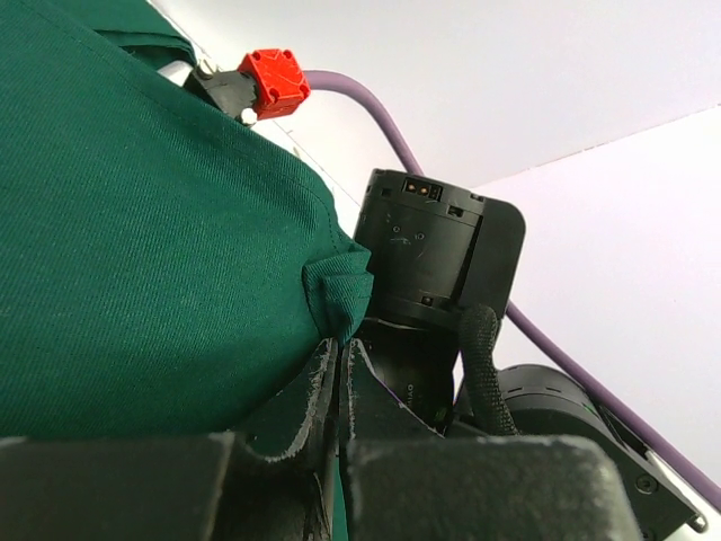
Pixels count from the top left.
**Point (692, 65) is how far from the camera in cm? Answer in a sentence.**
Point (692, 65) appears at a camera distance of 48.5 cm.

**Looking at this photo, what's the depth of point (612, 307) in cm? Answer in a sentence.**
From where the picture was taken, point (612, 307) is about 57.5 cm away.

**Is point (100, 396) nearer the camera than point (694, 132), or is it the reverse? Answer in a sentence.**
Between point (694, 132) and point (100, 396), the nearer to the camera turns out to be point (100, 396).

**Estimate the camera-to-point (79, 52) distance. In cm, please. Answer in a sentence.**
Point (79, 52) lies at roughly 10.7 cm from the camera.

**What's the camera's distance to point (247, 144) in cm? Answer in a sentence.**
Seen from the camera, point (247, 144) lies at a depth of 12.5 cm.

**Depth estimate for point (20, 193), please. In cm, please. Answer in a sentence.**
The estimated depth of point (20, 193) from the camera is 8.8 cm.

